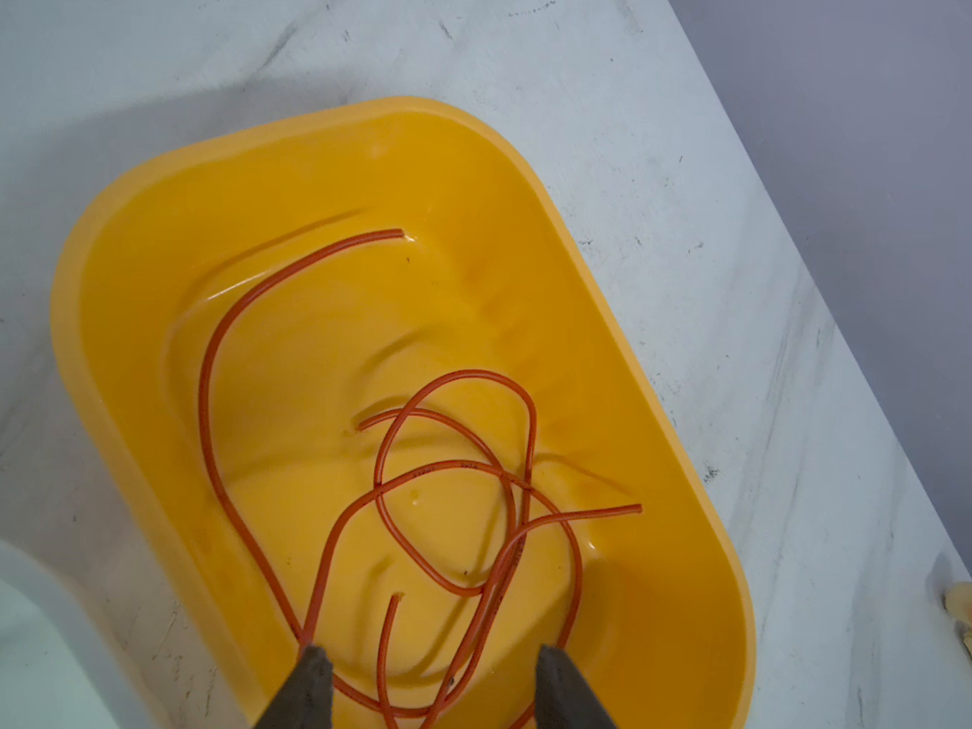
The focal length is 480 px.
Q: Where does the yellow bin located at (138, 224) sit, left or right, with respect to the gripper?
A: left
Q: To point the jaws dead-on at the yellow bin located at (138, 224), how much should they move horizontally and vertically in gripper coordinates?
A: Left by 8.0 cm, up by 6.9 cm
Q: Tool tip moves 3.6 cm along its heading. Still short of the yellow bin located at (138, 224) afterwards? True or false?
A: True
